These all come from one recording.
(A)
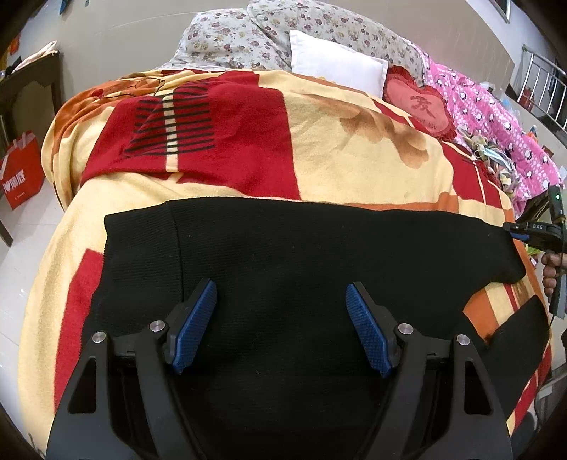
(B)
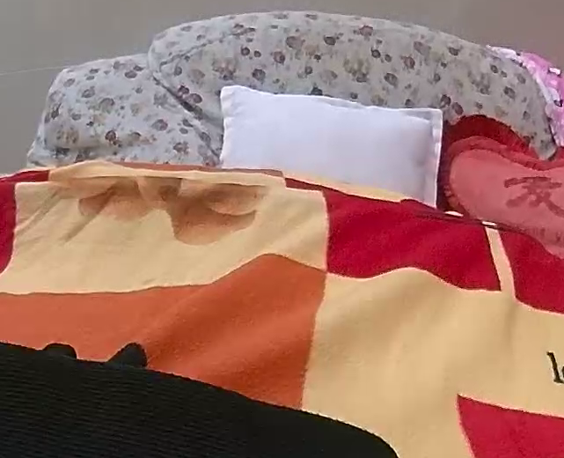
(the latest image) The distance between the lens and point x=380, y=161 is 93.3 cm.
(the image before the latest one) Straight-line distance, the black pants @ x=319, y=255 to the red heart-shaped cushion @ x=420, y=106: 91.9 cm.
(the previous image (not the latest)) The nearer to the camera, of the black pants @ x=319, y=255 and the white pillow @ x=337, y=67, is the black pants.
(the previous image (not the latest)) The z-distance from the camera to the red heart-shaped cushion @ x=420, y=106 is 65.3 cm.
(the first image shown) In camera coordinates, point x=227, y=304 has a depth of 11.2 cm.
